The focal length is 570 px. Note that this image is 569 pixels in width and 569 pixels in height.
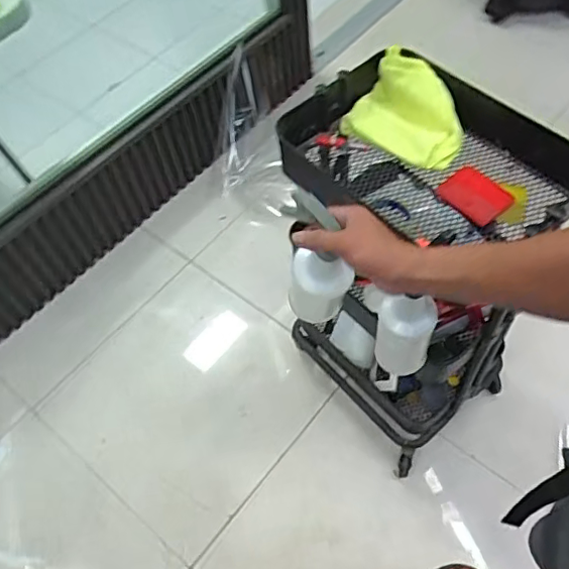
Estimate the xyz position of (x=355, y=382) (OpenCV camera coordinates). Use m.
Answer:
(0.176, 0.243, 1.407)

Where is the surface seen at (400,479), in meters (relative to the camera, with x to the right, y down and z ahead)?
(0.269, 0.454, 1.325)

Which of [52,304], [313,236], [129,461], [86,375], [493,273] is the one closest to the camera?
[493,273]

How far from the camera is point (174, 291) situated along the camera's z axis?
163.1 centimetres

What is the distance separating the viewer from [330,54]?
1.939m

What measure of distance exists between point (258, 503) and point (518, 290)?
950 millimetres

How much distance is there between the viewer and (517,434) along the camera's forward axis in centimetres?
136.0

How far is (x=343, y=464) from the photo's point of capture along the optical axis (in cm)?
134.5

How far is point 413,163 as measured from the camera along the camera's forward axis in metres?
0.929

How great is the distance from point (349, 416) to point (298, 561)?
1.178 feet

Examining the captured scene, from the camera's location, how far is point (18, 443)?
146.1cm

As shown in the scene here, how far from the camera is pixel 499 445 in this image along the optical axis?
1359 mm

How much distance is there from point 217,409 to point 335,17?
1510mm

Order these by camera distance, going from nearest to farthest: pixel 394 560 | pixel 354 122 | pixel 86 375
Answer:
pixel 354 122, pixel 394 560, pixel 86 375

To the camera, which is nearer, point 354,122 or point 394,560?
point 354,122

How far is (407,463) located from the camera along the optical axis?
4.217 feet

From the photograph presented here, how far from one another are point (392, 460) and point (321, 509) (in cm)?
20.7

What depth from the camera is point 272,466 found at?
4.457 feet

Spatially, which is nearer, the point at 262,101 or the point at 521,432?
the point at 521,432

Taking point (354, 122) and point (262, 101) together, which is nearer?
point (354, 122)

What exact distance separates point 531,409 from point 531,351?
5.76 inches

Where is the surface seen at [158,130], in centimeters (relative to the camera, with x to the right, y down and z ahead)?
(-34.8, -42.6, 157.7)

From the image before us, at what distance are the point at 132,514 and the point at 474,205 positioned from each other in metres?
1.009
